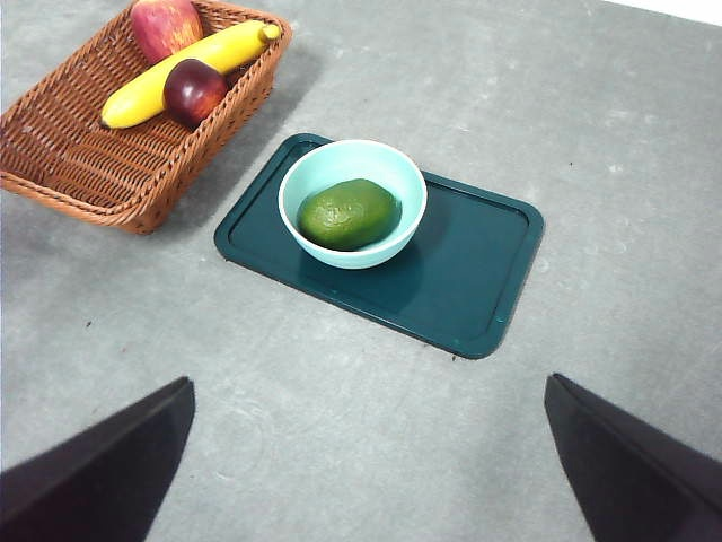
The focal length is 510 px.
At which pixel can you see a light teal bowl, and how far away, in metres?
(352,153), 0.447 metres

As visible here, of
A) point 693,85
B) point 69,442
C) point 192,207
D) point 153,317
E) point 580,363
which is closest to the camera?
point 69,442

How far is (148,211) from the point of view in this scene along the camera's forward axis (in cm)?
44.9

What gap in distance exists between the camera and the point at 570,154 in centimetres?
51.2

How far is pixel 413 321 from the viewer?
414mm

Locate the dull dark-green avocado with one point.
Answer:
[346,213]

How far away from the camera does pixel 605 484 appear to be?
3.81 inches

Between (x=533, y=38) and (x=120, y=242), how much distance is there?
514 millimetres

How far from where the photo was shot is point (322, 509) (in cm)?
34.7

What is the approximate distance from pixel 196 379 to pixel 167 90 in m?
0.278

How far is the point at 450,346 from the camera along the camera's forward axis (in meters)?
0.398

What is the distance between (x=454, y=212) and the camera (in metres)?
0.475

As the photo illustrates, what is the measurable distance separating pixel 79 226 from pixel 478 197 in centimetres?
37.9

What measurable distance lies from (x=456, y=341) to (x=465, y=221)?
0.123 meters

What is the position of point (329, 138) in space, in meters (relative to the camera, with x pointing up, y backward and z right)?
(0.139, -0.537, -0.042)

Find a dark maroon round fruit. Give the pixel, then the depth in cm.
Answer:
[194, 89], 48.2 cm

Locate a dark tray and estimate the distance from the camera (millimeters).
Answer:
[474, 277], 436 millimeters

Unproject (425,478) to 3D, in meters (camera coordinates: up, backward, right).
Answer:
(-0.145, -0.355, 0.039)

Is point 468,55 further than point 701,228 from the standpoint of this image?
Yes

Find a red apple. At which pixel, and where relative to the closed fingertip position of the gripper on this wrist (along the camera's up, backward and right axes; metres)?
(165, 25), offset (0.282, -0.405, -0.213)

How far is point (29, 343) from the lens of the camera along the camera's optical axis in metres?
0.421

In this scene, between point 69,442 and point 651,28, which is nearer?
point 69,442
